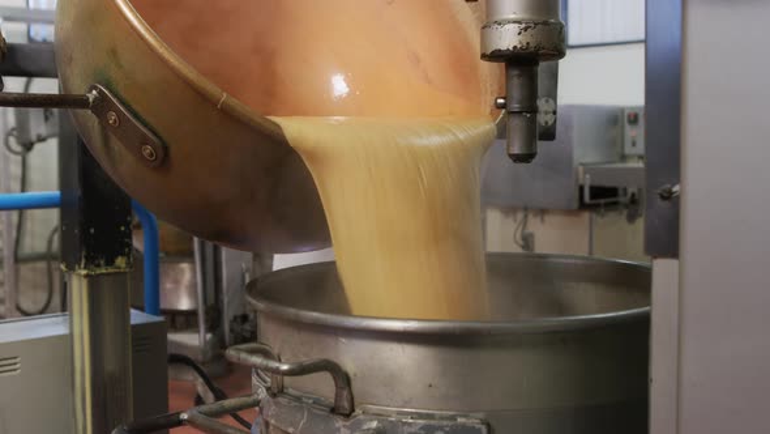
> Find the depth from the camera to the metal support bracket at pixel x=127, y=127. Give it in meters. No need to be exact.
I'd say 2.09 m.
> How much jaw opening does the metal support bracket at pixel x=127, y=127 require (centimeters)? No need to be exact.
4 cm or so.
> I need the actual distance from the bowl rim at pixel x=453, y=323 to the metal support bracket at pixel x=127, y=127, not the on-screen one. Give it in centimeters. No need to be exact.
I'd say 61 cm.
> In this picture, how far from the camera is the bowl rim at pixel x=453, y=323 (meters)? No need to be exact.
1.88 m or so.
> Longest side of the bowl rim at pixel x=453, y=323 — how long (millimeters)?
548 mm or so.
